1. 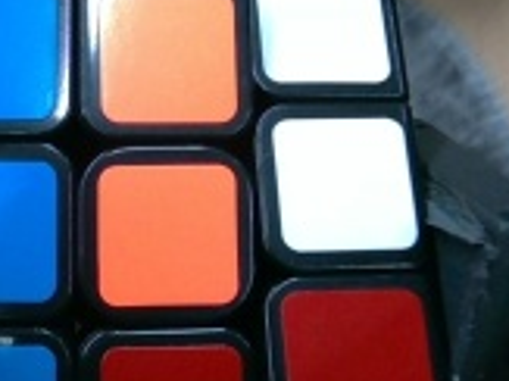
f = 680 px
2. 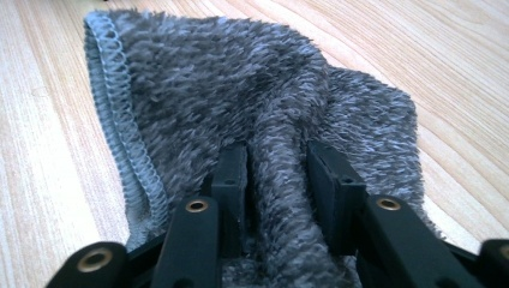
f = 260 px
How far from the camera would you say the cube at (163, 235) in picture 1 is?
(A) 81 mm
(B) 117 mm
A

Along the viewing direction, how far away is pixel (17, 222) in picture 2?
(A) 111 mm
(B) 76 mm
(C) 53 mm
A

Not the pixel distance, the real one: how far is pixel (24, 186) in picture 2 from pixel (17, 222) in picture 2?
16 mm

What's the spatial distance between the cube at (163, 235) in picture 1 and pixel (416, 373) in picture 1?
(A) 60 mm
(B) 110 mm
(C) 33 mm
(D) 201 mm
C

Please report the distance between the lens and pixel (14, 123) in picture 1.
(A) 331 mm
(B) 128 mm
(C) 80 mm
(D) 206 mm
C

